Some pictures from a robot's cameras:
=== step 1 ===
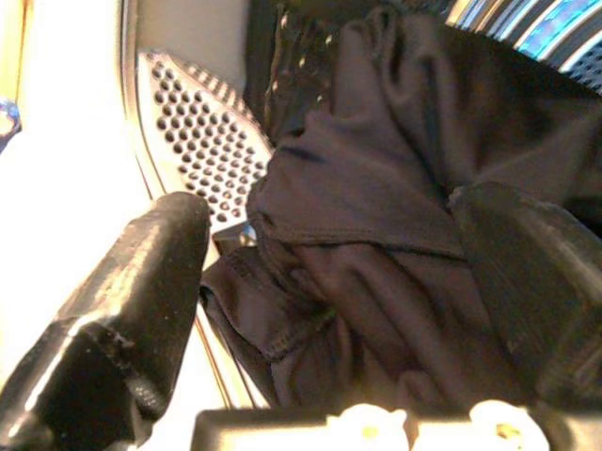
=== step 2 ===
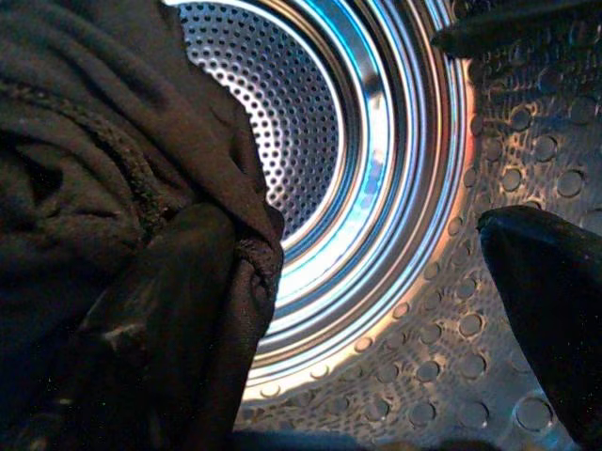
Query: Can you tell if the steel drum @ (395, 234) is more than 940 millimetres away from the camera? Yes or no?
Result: no
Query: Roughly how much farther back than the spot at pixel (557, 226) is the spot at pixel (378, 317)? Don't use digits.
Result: four hundred millimetres
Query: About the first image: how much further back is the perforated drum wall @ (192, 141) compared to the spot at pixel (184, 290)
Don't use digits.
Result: one hundred sixty millimetres
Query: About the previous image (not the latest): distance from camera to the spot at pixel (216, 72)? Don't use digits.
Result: two hundred fifty-five millimetres
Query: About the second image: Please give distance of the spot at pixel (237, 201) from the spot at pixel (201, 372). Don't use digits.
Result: forty-one millimetres
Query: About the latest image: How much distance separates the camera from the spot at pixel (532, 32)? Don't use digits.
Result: three hundred forty-three millimetres
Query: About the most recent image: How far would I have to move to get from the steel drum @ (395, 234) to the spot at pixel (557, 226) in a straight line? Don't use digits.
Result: four hundred thirty-six millimetres
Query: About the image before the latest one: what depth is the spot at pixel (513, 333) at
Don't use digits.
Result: seventy-seven millimetres
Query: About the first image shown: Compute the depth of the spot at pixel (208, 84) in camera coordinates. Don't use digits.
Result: two hundred fifty millimetres
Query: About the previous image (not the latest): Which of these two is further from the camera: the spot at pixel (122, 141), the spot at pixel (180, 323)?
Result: the spot at pixel (122, 141)
